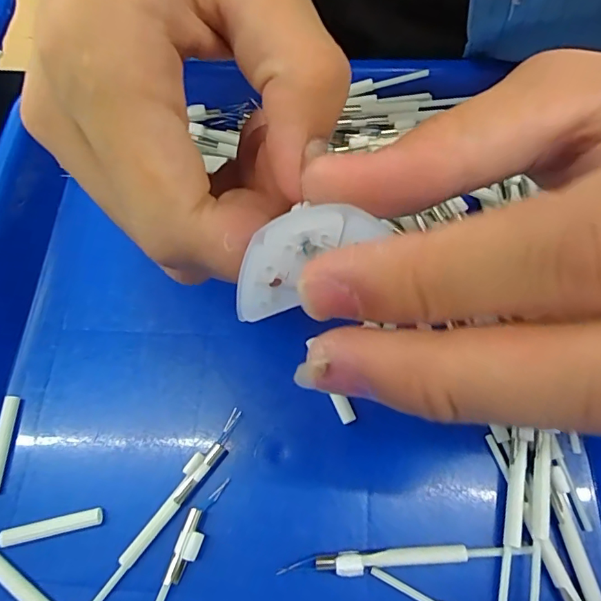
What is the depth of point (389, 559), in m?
0.149
